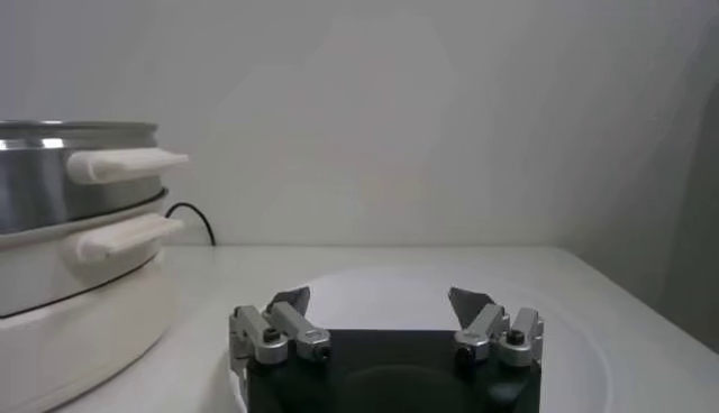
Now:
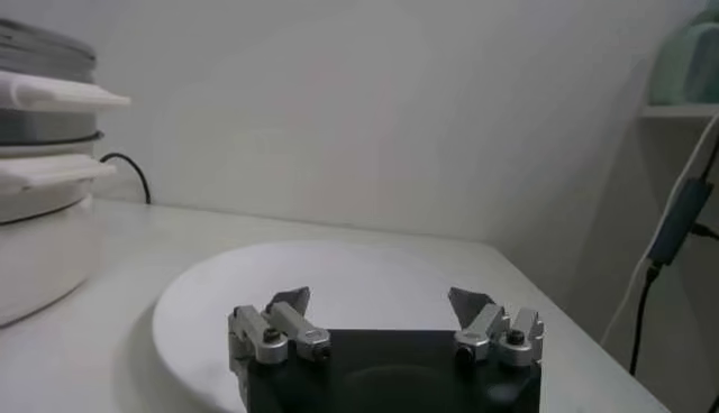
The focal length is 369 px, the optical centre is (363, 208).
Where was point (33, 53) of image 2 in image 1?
[104, 129]
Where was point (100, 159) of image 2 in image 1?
[167, 213]
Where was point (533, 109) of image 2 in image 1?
[590, 97]
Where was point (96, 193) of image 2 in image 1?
[166, 242]
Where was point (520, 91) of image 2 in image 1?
[573, 81]
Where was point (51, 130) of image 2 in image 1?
[124, 196]
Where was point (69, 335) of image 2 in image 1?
[157, 387]
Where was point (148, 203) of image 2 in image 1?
[213, 245]
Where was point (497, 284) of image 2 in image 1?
[578, 293]
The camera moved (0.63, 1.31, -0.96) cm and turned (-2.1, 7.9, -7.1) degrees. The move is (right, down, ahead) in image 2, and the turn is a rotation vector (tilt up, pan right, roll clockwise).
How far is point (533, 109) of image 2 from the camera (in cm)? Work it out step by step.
Match in image 1: (590, 97)
Lens distortion: small
With the camera's turn undone = (590, 97) rotated by (2.1, -7.9, 7.1) degrees = (539, 115)
Parallax in x = 539 − 533 = 6 px, too small to triangulate
Estimated depth ≈ 63.3 cm
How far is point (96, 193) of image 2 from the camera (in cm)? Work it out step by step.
Match in image 1: (166, 242)
Lens distortion: small
With the camera's turn undone = (166, 242) rotated by (2.1, -7.9, 7.1) degrees = (93, 201)
Parallax in y = 201 − 193 = 8 px, too small to triangulate
Estimated depth ≈ 64.8 cm
